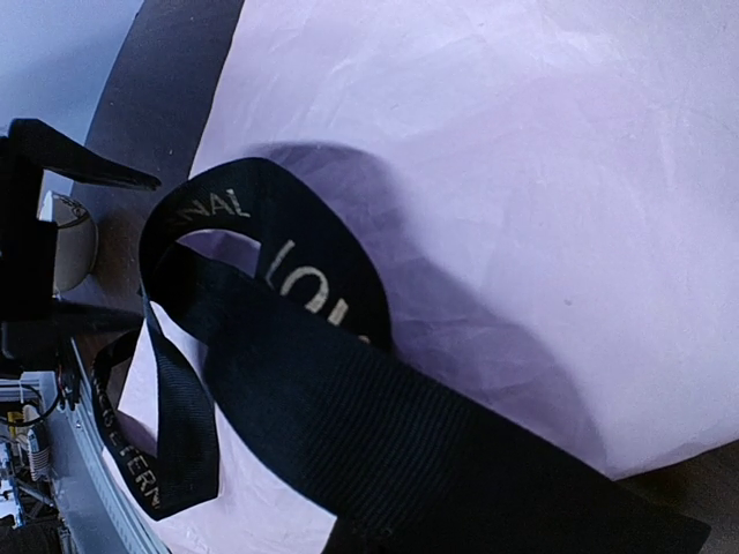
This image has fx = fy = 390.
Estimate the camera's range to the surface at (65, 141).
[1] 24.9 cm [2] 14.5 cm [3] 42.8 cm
[2] 14.5 cm
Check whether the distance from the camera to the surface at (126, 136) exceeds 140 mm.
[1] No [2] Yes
[2] Yes
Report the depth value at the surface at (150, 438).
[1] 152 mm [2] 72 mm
[1] 152 mm
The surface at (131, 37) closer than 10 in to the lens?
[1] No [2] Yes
[1] No
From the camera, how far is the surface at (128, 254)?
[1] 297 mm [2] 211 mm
[1] 297 mm
